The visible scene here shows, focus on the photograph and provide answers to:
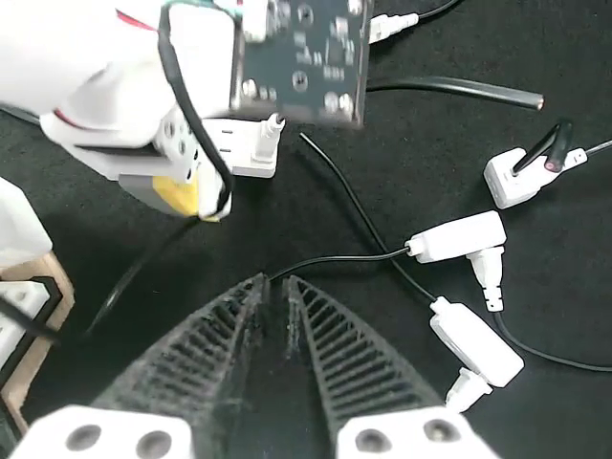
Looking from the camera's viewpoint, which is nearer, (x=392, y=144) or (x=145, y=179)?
(x=145, y=179)

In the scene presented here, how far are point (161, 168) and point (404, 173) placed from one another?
6.81 inches

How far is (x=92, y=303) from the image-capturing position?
9.94 inches

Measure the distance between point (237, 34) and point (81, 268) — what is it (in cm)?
18.5

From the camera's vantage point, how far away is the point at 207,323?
10.7 centimetres

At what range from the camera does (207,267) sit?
0.866 feet

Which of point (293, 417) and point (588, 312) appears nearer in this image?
point (293, 417)

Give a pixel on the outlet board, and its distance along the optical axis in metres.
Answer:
[301,57], 0.133 metres

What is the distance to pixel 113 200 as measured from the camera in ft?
0.870

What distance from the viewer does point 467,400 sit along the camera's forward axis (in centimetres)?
25.2

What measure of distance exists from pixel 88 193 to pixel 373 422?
241mm

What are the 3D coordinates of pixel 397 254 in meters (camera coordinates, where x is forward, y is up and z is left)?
(0.272, -0.020, -0.061)

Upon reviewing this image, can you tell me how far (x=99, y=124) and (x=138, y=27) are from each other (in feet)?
0.110

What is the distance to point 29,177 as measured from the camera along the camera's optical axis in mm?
262

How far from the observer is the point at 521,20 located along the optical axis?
1.067 feet

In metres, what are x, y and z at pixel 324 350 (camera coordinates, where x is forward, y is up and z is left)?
(0.099, -0.029, -0.006)

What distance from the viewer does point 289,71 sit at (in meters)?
0.133

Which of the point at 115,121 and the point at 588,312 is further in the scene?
the point at 588,312
